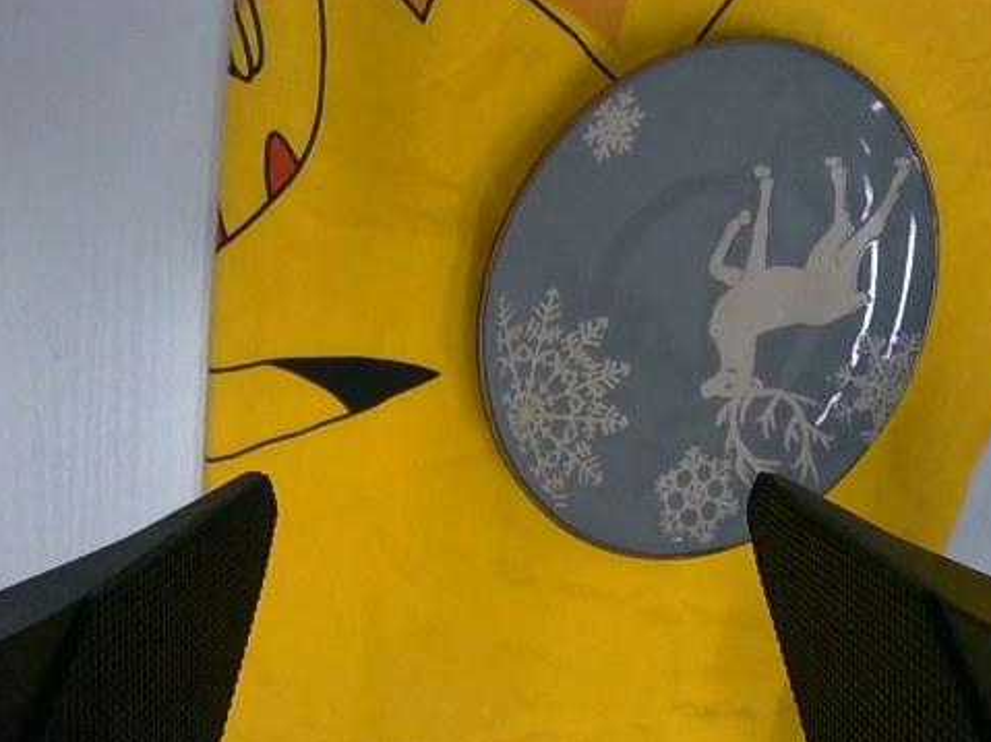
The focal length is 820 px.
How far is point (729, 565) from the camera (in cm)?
39.4
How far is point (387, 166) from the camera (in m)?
0.28
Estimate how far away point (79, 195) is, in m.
0.25
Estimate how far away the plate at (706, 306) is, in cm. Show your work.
True size ≈ 21.0 cm
Edge pixels: (587, 540), (829, 57)
Size in the image = √((829 - 587)² + (540 - 57)²) = 540 px
Distance = focal length × true size / size in the image = 820 × 21.0 / 540 = 31.9 cm
